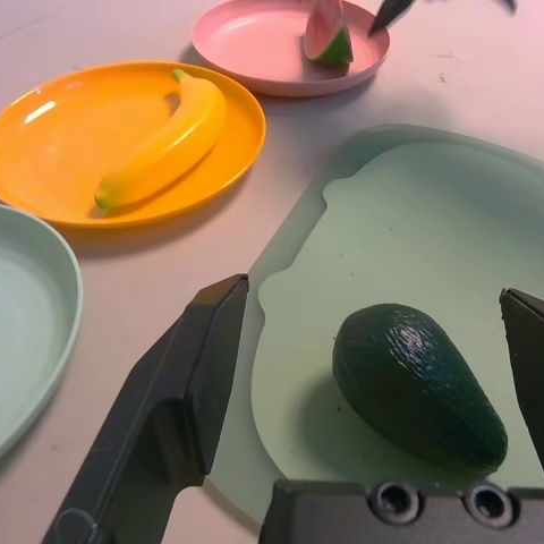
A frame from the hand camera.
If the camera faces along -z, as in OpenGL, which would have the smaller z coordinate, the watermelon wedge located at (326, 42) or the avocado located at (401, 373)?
the watermelon wedge
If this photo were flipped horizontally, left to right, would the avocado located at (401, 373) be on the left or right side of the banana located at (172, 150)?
left
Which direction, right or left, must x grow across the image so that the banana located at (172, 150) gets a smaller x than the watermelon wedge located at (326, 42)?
right
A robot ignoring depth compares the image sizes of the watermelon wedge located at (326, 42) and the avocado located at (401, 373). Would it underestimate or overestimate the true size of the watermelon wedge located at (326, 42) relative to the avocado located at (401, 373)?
underestimate
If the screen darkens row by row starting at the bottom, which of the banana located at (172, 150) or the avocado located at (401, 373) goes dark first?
the avocado
